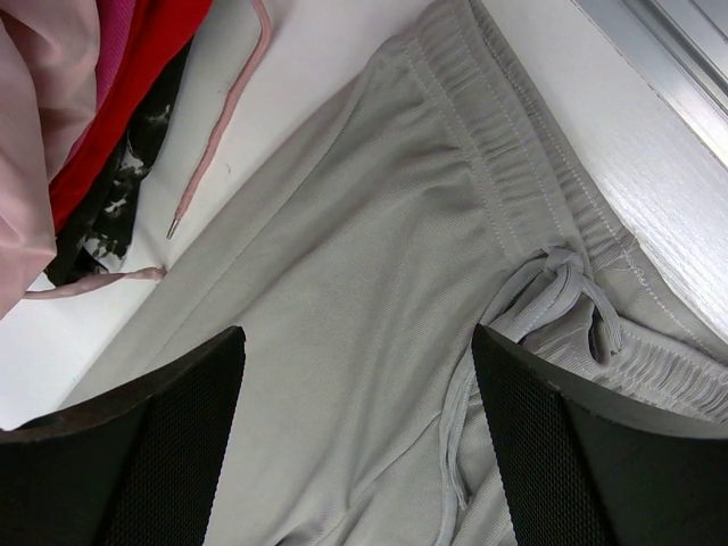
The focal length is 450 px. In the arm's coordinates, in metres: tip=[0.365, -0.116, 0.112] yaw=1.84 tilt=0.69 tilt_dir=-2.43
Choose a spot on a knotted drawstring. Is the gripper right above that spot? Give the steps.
Knotted drawstring: at (546, 296)
Going straight down, the gripper lands at: (418, 269)
Offset right in the image: about 0.064 m
Offset up in the image: about -0.002 m
Image right, in the arm's axes = (cos(yaw), sin(yaw)) = (cos(1.84), sin(1.84)) = (-0.266, 0.964)
Image up, in the arm's axes = (-sin(yaw), cos(yaw)) = (-0.964, -0.266)
Move = offset right * image right + offset up * image up = 0.064 * (-0.266, 0.964) + (-0.002) * (-0.964, -0.266) = (-0.015, 0.062) m
New position = tip + move = (0.365, -0.116) + (-0.015, 0.062) = (0.350, -0.054) m
Distance to move = sqrt((-0.015)^2 + 0.062^2) = 0.064 m
Lined up (within 0.02 m)? 0.064 >= 0.02, so no
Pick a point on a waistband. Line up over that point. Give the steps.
Waistband: at (535, 193)
Going straight down, the gripper lands at: (418, 269)
Offset right in the image: about 0.055 m
Offset up in the image: about 0.042 m
Image right, in the arm's axes = (cos(yaw), sin(yaw)) = (cos(1.84), sin(1.84)) = (-0.266, 0.964)
Image up, in the arm's axes = (-sin(yaw), cos(yaw)) = (-0.964, -0.266)
Move = offset right * image right + offset up * image up = 0.055 * (-0.266, 0.964) + 0.042 * (-0.964, -0.266) = (-0.055, 0.042) m
New position = tip + move = (0.365, -0.116) + (-0.055, 0.042) = (0.310, -0.074) m
Distance to move = sqrt((-0.055)^2 + 0.042^2) = 0.069 m
Lined up before moving (within 0.02 m)? 0.069 >= 0.02, so no
